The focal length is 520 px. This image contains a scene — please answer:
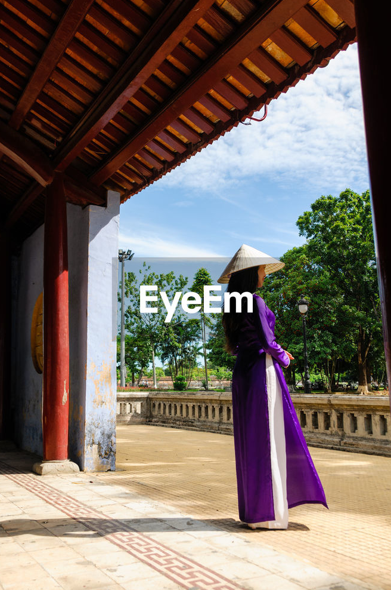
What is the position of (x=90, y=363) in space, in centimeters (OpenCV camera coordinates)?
(-139, 91, 688)

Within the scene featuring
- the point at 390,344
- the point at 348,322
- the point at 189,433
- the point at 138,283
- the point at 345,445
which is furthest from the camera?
the point at 138,283

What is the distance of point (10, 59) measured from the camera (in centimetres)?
589

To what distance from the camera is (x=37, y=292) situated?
359 inches

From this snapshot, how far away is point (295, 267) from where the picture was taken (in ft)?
82.7

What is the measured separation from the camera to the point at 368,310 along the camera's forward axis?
75.4 feet

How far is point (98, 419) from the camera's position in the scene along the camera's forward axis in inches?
269

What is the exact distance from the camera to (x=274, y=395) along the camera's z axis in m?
3.90

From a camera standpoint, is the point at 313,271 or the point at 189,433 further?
the point at 313,271

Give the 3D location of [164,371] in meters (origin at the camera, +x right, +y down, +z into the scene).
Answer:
(-3.40, 8.41, 57.29)

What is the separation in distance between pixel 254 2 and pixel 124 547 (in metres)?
4.14

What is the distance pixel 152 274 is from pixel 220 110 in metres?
24.3

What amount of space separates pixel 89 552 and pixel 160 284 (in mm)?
26749

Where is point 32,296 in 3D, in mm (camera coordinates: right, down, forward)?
(-2965, 28, 9394)

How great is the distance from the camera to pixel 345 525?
3.97 metres

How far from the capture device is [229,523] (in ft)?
13.2

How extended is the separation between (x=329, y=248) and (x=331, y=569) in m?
21.8

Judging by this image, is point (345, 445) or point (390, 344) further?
point (345, 445)

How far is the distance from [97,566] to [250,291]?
7.20 feet

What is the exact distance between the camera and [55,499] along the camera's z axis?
4.94m

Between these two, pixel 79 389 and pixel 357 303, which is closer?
pixel 79 389

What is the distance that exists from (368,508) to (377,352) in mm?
21030

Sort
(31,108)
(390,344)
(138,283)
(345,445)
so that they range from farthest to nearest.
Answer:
(138,283), (345,445), (31,108), (390,344)
